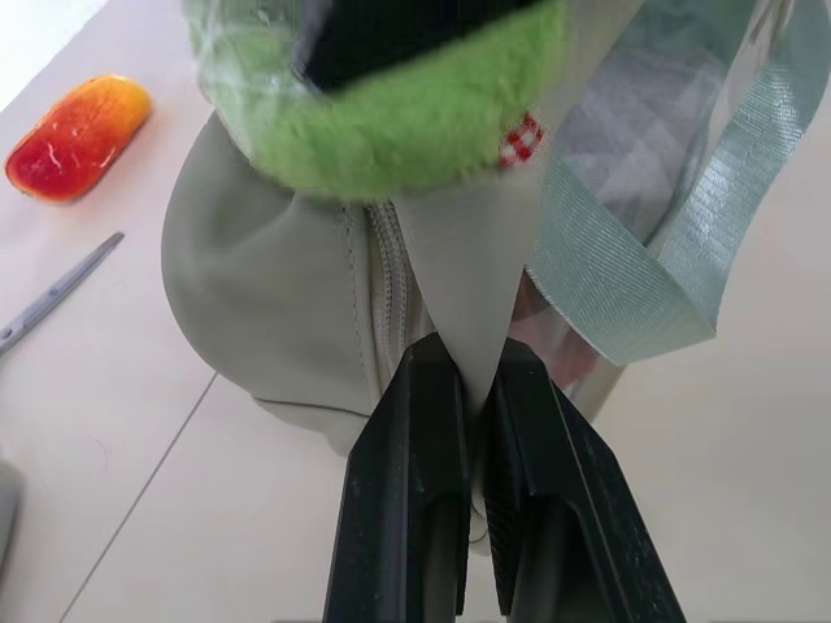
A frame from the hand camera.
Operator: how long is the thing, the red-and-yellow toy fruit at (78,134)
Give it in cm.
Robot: 11.3
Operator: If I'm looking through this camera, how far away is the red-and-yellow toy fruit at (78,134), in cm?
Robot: 35.7
